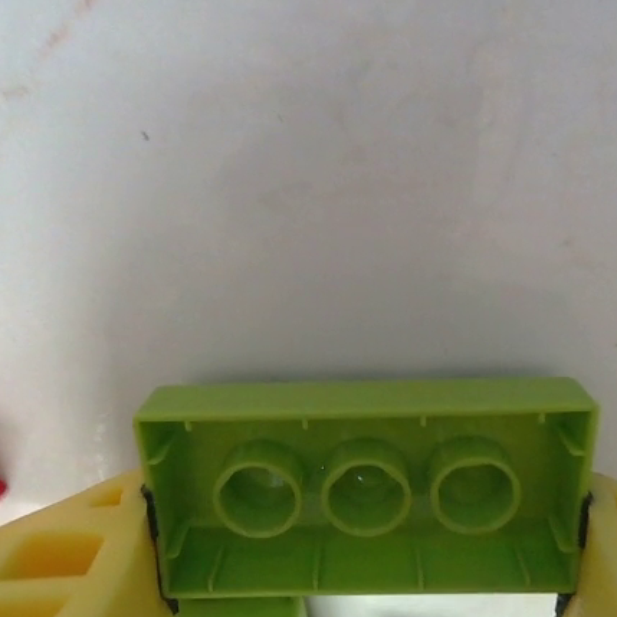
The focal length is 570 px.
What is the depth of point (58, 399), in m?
0.092
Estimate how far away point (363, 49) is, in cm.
7.6
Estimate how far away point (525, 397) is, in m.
0.079
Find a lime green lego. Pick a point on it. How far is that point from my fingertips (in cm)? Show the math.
Where the fingertips would meet: at (367, 510), depth: about 9.4 cm
Lime green lego: at (437, 486), depth: about 7.8 cm
Ahead = object depth - fingertip depth = 7.8 - 9.4 = -1.6 cm
Right of the fingertips: about 0.9 cm
Down from the fingertips: about -0.9 cm
Distance = sqrt(ahead^2 + right^2 + down^2) = sqrt((-1.6)^2 + 0.9^2 + (-0.9)^2) = 2.0 cm
